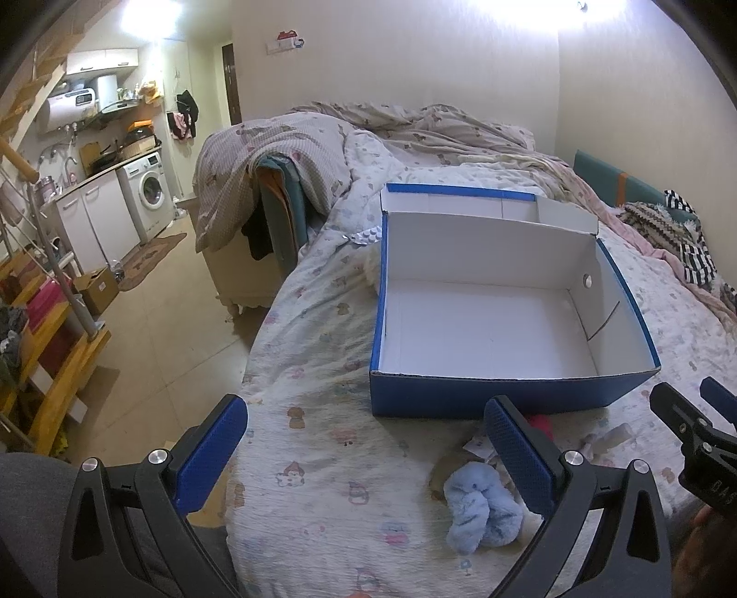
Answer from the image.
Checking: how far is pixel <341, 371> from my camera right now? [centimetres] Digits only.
35.3
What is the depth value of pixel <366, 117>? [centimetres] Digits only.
129.8
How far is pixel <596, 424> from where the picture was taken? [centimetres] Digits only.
25.9
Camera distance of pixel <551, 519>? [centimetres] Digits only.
4.2
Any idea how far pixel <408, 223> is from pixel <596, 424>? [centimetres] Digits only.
37.5
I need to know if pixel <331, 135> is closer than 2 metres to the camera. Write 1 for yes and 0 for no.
1
